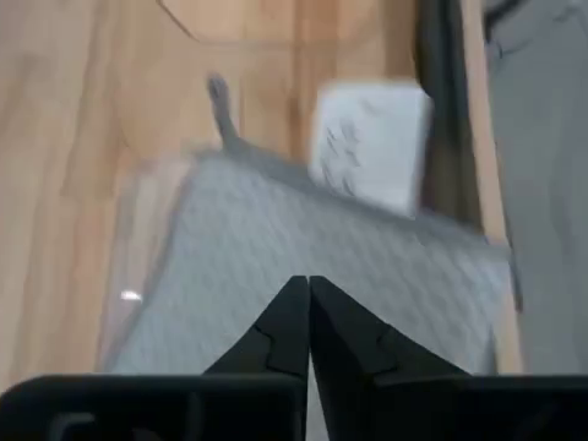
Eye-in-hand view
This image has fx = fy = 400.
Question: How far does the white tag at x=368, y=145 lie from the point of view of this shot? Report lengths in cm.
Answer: 13.1

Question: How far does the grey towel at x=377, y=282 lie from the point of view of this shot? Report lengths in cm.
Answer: 12.9

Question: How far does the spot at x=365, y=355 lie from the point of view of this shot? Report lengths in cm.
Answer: 6.5

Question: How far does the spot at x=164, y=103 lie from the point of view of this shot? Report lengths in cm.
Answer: 21.3

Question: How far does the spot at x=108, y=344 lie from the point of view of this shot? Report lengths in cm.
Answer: 17.8

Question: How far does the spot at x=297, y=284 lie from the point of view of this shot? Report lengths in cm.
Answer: 9.9

